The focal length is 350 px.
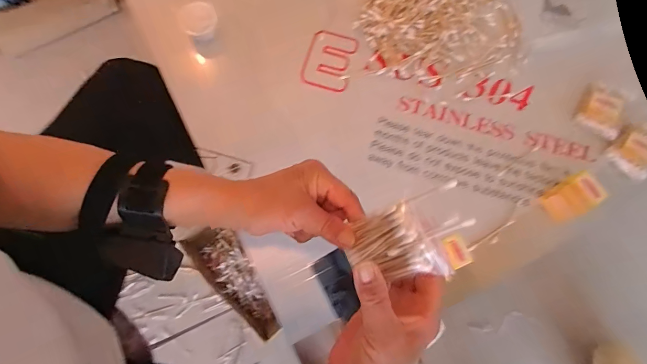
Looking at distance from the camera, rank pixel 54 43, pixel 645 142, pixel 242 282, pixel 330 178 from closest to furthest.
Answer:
pixel 330 178 → pixel 645 142 → pixel 242 282 → pixel 54 43

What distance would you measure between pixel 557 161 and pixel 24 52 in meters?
1.314

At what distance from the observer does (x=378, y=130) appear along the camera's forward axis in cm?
48.3

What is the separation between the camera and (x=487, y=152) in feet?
1.568

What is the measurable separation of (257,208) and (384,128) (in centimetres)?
26.4

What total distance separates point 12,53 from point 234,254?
856 millimetres

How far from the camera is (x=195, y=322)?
2.771ft

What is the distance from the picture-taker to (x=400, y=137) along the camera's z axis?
0.486m

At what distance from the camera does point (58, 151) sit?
0.282 m

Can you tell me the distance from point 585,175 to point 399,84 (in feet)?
0.877

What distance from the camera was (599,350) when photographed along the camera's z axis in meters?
0.814

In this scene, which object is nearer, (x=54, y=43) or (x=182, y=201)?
(x=182, y=201)

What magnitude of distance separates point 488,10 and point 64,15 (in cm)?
114.2

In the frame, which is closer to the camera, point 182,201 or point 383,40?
point 182,201

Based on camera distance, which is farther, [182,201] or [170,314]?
[170,314]

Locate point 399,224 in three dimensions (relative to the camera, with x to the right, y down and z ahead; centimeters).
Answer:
(5.7, 3.2, 25.8)

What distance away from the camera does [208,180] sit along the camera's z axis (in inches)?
11.67

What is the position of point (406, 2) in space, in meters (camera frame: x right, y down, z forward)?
(0.123, -0.265, 0.510)

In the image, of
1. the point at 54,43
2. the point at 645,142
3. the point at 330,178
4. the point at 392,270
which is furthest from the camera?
the point at 54,43

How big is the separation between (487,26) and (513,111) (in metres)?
0.136

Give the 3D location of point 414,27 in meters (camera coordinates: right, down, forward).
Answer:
(0.131, -0.223, 0.497)

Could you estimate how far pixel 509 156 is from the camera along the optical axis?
1.564ft

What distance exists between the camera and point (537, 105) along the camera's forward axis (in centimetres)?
49.4
